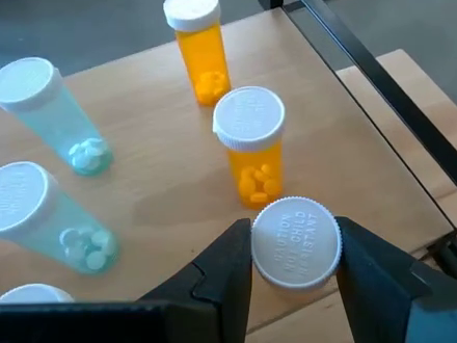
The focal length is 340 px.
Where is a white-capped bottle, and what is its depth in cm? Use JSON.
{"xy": [297, 242], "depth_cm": 9.8}
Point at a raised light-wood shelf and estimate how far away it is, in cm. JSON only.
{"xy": [335, 158], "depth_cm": 18.7}
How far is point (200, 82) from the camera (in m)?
0.196
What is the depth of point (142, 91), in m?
0.218
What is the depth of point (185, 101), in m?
0.213
